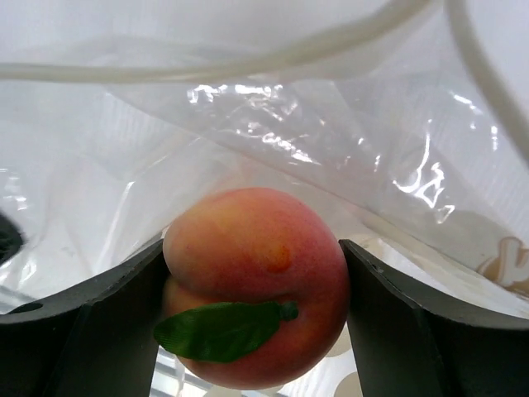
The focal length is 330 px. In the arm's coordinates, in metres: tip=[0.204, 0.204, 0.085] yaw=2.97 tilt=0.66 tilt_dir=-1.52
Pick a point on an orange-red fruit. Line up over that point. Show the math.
Orange-red fruit: at (250, 246)
Where the gripper would land: (256, 245)
Gap right in the image: about 0.007 m
Gap up in the image: about 0.018 m
Image right, in the arm's axes = (cos(yaw), sin(yaw)) = (cos(2.97), sin(2.97)) = (-0.985, 0.171)
Image up, in the arm's axes = (-sin(yaw), cos(yaw)) = (-0.171, -0.985)
Move = gap right * image right + gap up * image up = 0.007 * (-0.985, 0.171) + 0.018 * (-0.171, -0.985) = (-0.010, -0.017) m
Goal = tip + move = (0.204, 0.204) + (-0.010, -0.017) = (0.194, 0.187) m
Distance to move = sqrt((-0.010)^2 + (-0.017)^2) = 0.01972 m
Lined up to begin with (within 0.02 m)? 0.01972 < 0.02, so yes
